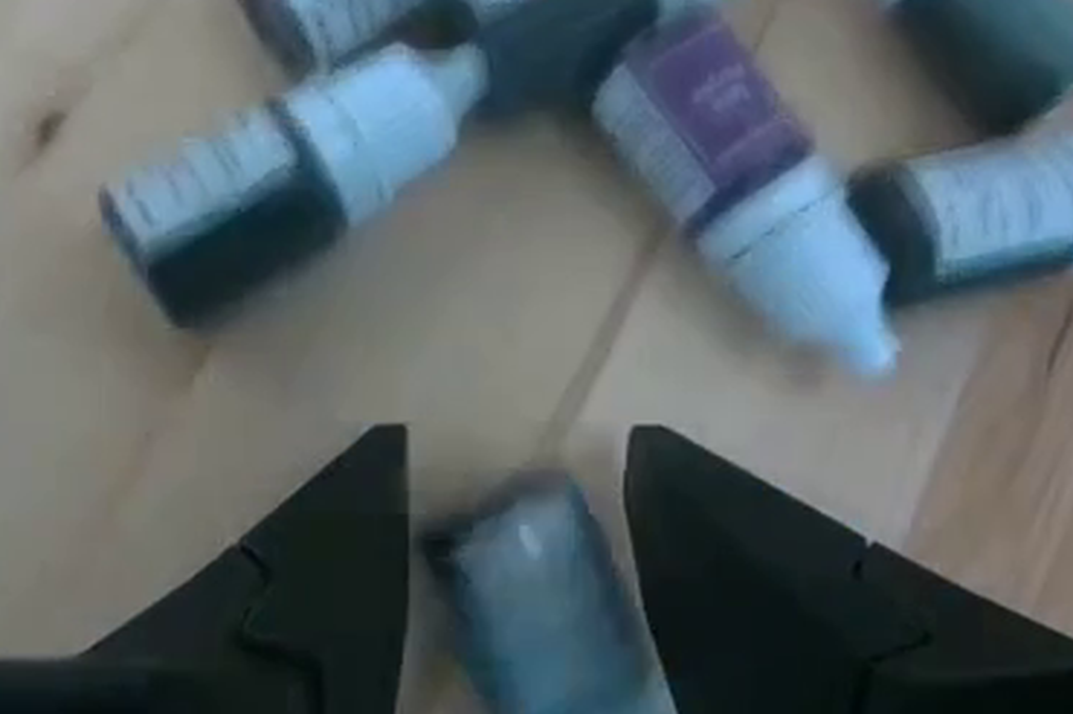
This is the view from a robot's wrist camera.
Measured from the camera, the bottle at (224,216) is 103 mm away.
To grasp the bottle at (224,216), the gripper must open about 17 mm.
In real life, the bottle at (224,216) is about 46 mm long.
